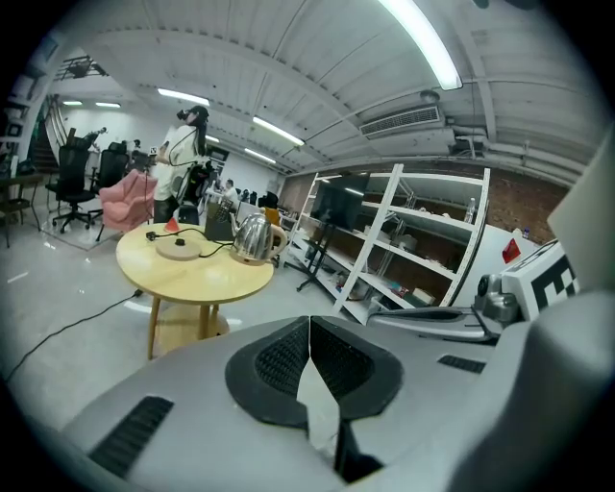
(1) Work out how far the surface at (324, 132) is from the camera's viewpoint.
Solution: Looks like 277.2 cm.
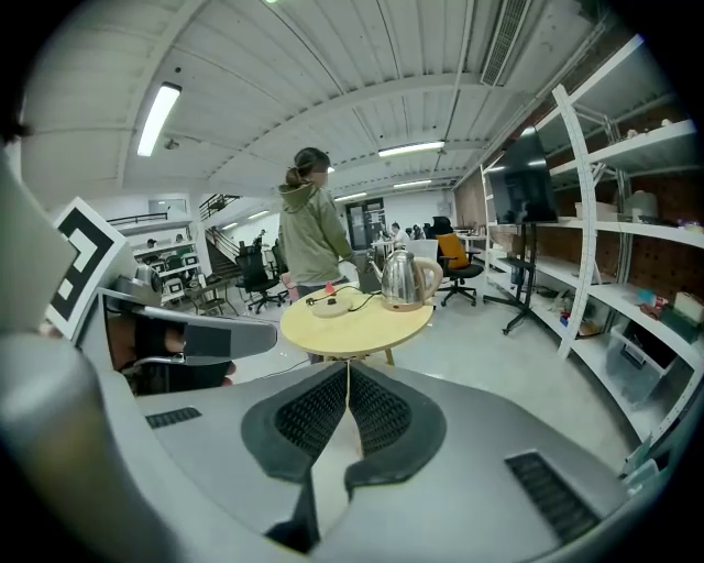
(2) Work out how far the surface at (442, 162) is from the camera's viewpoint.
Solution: Looks like 380.4 cm.
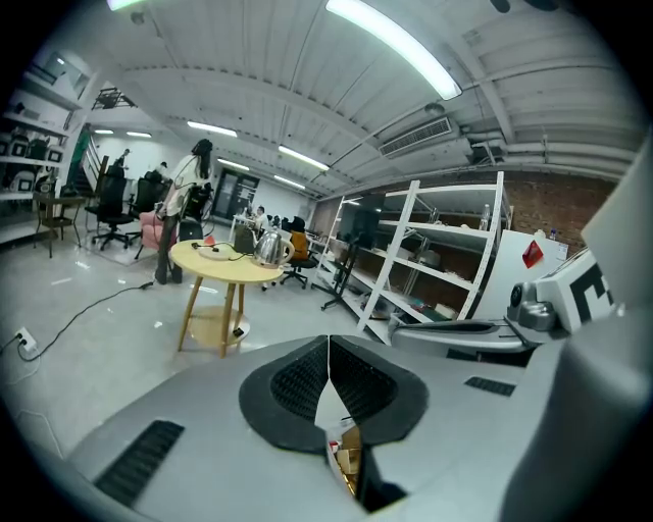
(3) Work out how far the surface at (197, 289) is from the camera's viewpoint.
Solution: Looks like 72.2 cm.
